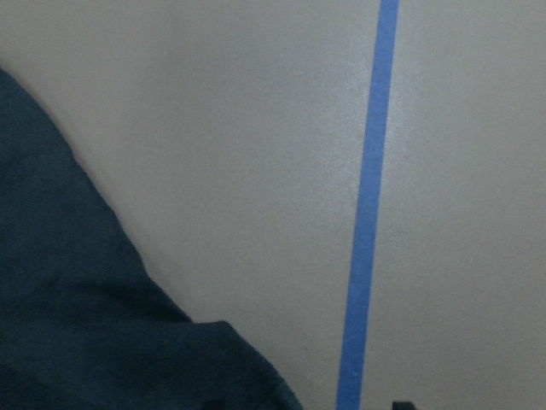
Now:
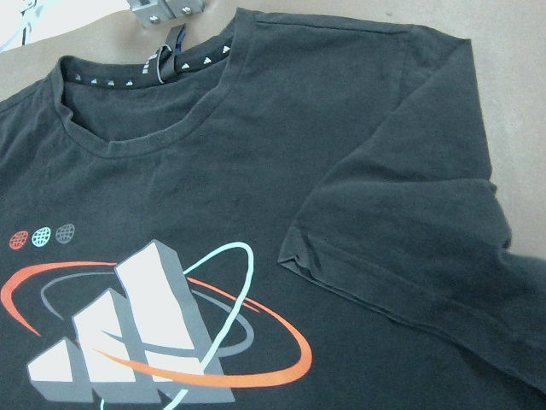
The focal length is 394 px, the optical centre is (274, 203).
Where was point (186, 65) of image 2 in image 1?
out of view
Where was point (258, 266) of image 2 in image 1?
out of view
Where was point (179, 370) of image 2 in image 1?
out of view
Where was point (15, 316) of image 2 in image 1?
out of view
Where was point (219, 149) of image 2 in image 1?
out of view
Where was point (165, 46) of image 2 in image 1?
out of view
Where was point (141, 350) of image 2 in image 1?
out of view
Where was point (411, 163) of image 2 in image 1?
out of view
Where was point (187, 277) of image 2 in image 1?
out of view
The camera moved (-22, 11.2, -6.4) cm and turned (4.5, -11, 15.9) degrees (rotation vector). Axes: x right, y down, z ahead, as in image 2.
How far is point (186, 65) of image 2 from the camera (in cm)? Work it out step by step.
Same point in image 1: out of view, so can't triangulate
Depth by eye ≈ 34.5 cm
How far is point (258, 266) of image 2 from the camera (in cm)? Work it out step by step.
Same point in image 1: out of view, so can't triangulate
Depth by eye ≈ 27.4 cm
